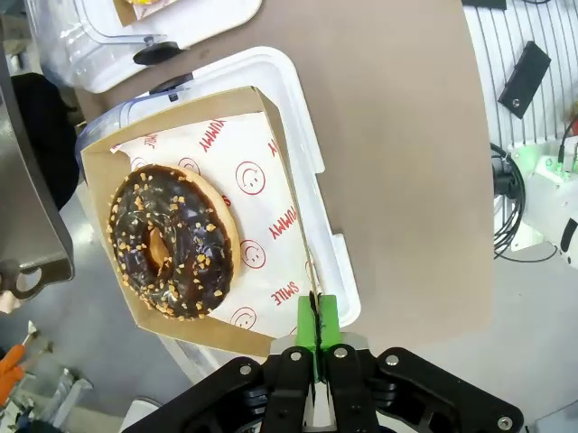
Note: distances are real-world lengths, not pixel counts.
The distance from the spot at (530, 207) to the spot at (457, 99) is 31.5 cm.
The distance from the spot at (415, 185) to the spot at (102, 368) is 296.6 cm.
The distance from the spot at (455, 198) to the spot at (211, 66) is 39.0 cm.
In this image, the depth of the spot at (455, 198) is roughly 44.6 cm.
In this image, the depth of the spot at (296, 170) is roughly 44.8 cm.
